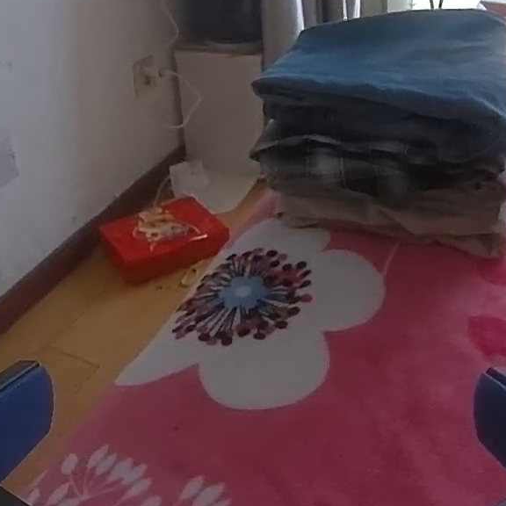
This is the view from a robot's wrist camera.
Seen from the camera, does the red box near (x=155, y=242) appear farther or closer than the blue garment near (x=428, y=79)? farther
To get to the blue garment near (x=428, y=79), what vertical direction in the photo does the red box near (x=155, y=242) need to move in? up
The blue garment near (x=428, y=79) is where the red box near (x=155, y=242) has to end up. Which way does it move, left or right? right
